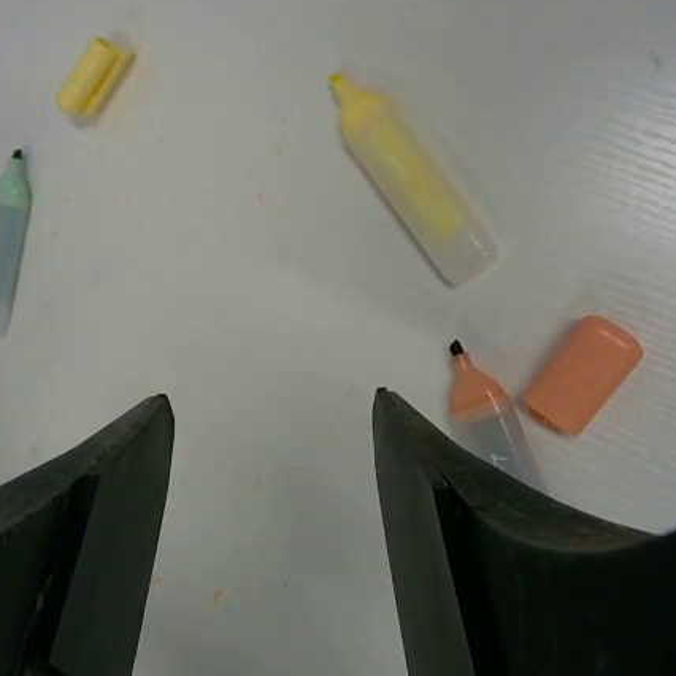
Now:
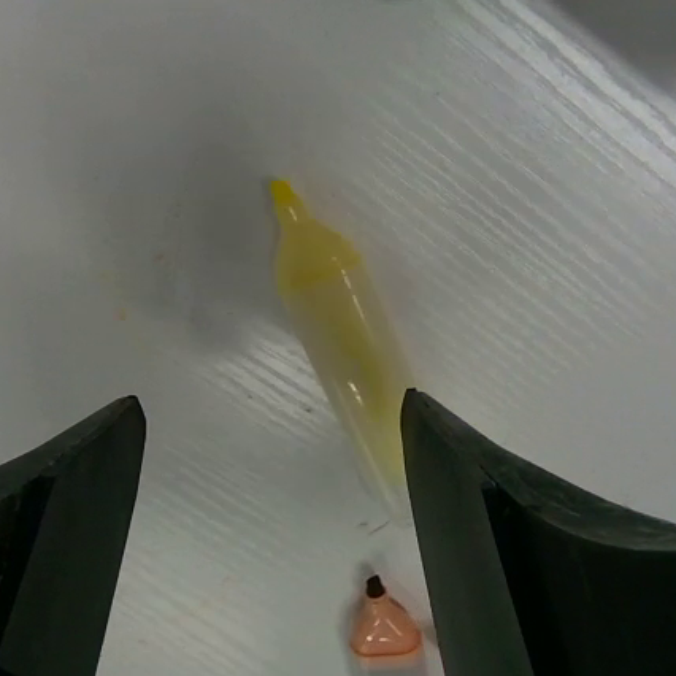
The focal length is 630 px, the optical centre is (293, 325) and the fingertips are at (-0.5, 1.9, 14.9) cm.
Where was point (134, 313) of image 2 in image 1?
[267, 191]
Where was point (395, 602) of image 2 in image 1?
[478, 362]
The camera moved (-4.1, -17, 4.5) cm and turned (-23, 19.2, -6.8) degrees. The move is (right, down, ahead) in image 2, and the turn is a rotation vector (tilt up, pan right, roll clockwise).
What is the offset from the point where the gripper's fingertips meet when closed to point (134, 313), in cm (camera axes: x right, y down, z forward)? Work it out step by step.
In image 1: (267, 191)
Lens distortion: small
Without the rotation = (267, 191) rotated by (23, -19.2, 6.8) degrees = (52, -161)
Parallax in y = -161 - 313 = -474 px
Pixels from centre = -161 - 325 = -486 px
Depth = (focal length * move down - pixels from centre * move ahead) / parallax = (630 * (-17) - (-486) * 4.5) / (-474) = (-10710 - (-2187)) / (-474) = -8523 / (-474) = 18.0 cm
Right of the camera = (x - centre x) * depth / focal length = (134 - 293) * 18.0 / 630 = -4.5 cm
Down from the camera = (y - centre y) * depth / focal length = (313 - 325) * 18.0 / 630 = -0.3 cm
Offset = (right, down, depth) - fingertips = (-4.5, -0.3, 18.0) - (-0.5, 1.9, 14.9) = (-4.0, -2.2, 3.1) cm
Is that point where the fingertips would close? no
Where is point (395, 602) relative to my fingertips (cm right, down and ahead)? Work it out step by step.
In image 1: (478, 362)
Lens distortion: small
Without the rotation = (478, 362) rotated by (23, -19.2, 6.8) degrees = (273, 112)
Parallax in y = 112 - 602 = -490 px
Pixels from centre = 112 - 325 = -213 px
Depth = (focal length * move down - pixels from centre * move ahead) / parallax = (630 * (-17) - (-213) * 4.5) / (-490) = (-10710 - (-958.5)) / (-490) = -9751.5 / (-490) = 19.9 cm
Right of the camera = (x - centre x) * depth / focal length = (395 - 293) * 19.9 / 630 = 3.2 cm
Down from the camera = (y - centre y) * depth / focal length = (602 - 325) * 19.9 / 630 = 8.7 cm
Offset = (right, down, depth) - fingertips = (3.2, 8.7, 19.9) - (-0.5, 1.9, 14.9) = (3.7, 6.8, 5.0) cm
Is that point where the fingertips would close? no
